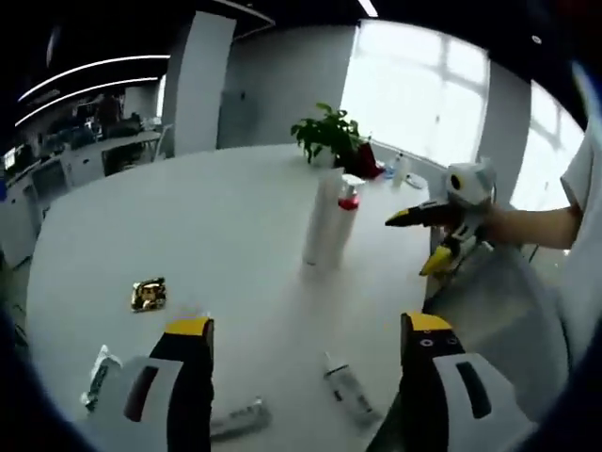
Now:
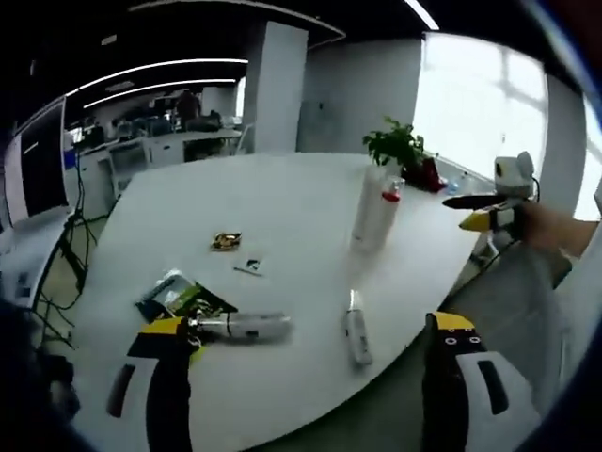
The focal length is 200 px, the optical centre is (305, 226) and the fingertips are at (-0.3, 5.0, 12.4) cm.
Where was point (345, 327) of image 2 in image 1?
[332, 388]
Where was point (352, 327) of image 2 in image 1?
[342, 387]
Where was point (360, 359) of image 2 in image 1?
[365, 419]
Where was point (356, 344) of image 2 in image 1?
[356, 407]
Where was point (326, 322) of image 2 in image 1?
[306, 386]
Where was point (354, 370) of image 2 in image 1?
[358, 428]
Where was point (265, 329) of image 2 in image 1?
[238, 422]
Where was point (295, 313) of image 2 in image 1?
[266, 388]
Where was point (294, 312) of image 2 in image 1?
[265, 387]
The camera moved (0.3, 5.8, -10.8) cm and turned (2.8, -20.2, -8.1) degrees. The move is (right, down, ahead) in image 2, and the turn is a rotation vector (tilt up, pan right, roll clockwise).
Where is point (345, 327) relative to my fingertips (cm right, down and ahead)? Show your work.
In image 1: (332, 388)
Lens distortion: too large to triangulate
Depth ≈ 26.7 cm
Right of the camera ≈ 5.9 cm
Down from the camera ≈ 15.0 cm
From the fingertips = (right, down, depth) − fingertips = (5.9, 15.0, 26.7) − (-0.3, 5.0, 12.4) = (6.2, 10.0, 14.3) cm
Would closing now pinch that exact spot? no
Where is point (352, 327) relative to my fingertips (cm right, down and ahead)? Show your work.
In image 1: (342, 387)
Lens distortion: too large to triangulate
Depth ≈ 24.0 cm
Right of the camera ≈ 6.3 cm
Down from the camera ≈ 13.6 cm
From the fingertips = (right, down, depth) − fingertips = (6.3, 13.6, 24.0) − (-0.3, 5.0, 12.4) = (6.6, 8.6, 11.6) cm
Would closing now pinch that exact spot? no
